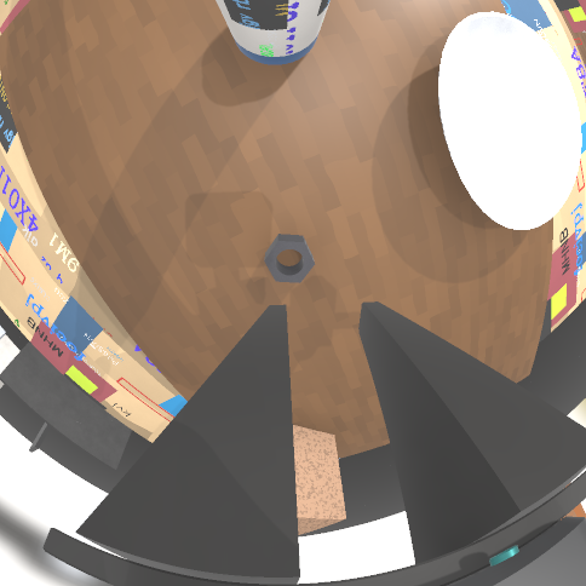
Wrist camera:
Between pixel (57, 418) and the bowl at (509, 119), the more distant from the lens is pixel (57, 418).
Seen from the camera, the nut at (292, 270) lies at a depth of 0.168 m.
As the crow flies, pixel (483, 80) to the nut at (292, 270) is 0.184 m.
